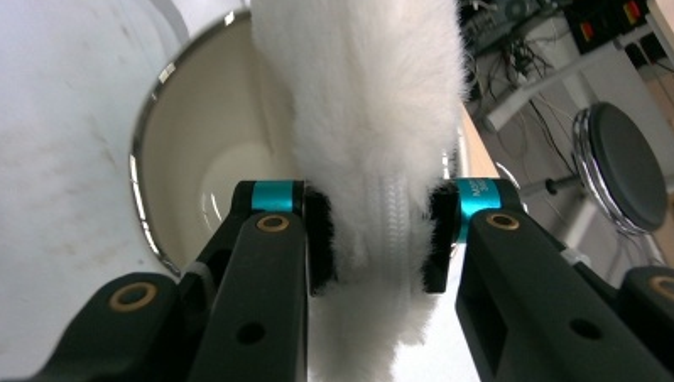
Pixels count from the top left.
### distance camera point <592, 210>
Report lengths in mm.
It's 1592 mm away.

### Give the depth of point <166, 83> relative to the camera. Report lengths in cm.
That's 13.4 cm.

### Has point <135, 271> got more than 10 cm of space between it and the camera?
Yes.

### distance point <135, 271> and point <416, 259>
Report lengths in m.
Roughly 0.142 m in a straight line.

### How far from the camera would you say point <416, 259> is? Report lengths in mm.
90 mm or so.

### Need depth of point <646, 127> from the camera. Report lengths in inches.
I'd estimate 55.3 in.

